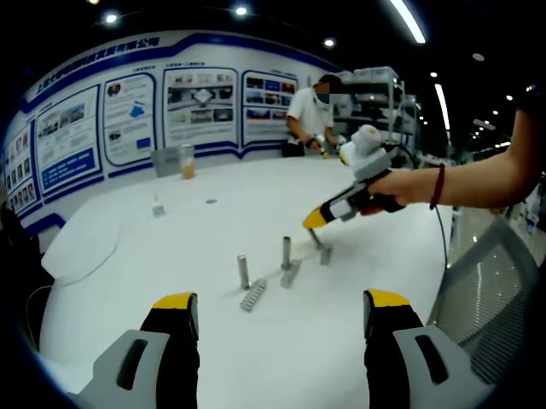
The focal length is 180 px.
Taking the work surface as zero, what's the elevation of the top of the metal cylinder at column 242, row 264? 58 mm
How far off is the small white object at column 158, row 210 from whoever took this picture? 430 mm
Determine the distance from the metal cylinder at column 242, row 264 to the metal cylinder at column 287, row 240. 75 mm
